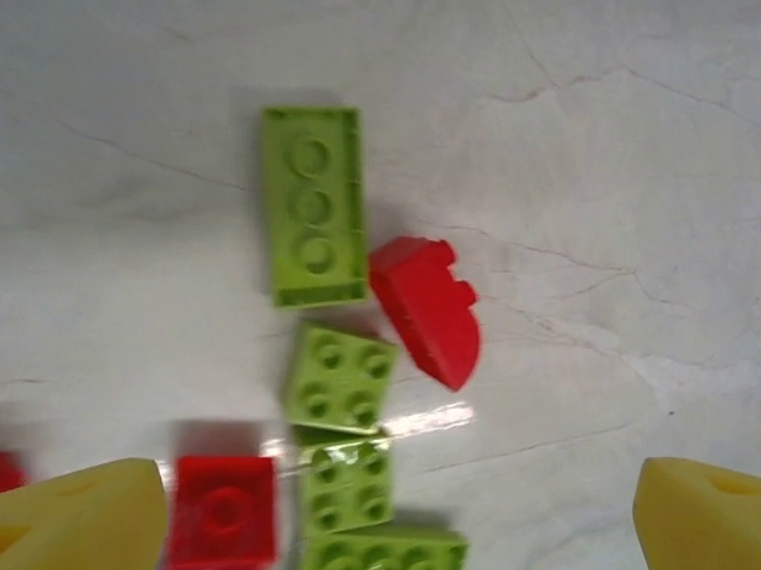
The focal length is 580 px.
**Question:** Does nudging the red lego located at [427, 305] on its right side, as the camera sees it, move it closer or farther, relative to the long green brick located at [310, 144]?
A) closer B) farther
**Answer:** A

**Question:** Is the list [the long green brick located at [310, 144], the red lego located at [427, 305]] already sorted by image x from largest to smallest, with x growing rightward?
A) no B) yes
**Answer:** A

